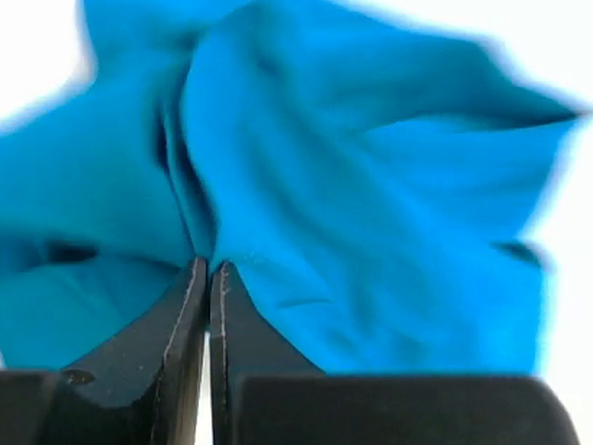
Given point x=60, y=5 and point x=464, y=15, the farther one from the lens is point x=464, y=15.
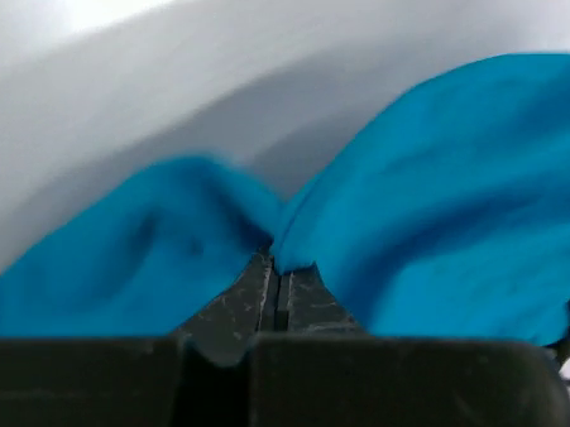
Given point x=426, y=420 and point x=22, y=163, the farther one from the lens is point x=22, y=163.
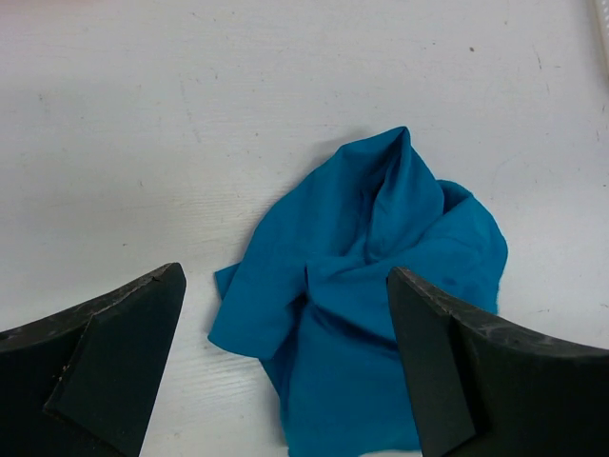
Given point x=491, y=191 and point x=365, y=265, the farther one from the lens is point x=491, y=191.
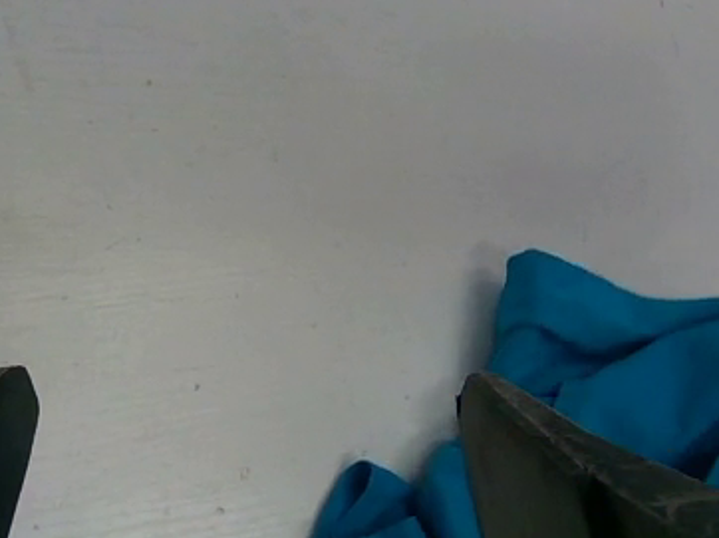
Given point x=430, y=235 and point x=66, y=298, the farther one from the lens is point x=430, y=235.
